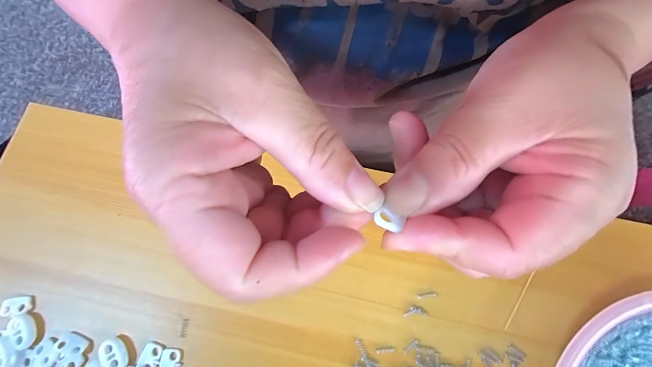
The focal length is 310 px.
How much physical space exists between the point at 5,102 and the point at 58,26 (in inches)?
10.98

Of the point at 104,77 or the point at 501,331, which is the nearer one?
the point at 501,331

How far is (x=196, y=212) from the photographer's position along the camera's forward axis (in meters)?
0.084

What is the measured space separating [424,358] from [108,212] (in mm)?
244

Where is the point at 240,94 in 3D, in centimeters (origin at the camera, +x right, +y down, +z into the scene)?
(-2.6, -2.7, 9.4)

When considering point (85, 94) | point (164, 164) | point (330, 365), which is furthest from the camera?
point (85, 94)

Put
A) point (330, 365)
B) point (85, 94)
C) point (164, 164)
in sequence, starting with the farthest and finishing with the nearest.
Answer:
1. point (85, 94)
2. point (330, 365)
3. point (164, 164)

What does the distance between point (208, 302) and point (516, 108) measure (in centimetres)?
20.9

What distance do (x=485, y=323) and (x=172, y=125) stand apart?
0.718 feet

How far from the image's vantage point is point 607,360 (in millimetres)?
176

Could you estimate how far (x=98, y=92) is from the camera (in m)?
0.875

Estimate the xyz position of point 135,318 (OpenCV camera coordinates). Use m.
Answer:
(-0.131, 0.092, 0.213)

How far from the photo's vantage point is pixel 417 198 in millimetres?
110

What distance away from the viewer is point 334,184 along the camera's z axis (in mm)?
105

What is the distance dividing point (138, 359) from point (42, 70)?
43.59 inches

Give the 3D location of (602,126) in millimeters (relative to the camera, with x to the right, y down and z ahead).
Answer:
(88, -18, 98)

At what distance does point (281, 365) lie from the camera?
20.1 centimetres

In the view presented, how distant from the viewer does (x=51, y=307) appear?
0.216 m

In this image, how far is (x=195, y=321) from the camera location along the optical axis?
0.687ft

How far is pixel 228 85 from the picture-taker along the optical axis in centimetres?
9.3

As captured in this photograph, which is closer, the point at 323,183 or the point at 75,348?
the point at 323,183

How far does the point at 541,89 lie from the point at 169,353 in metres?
0.247

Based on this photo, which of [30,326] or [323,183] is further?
[30,326]
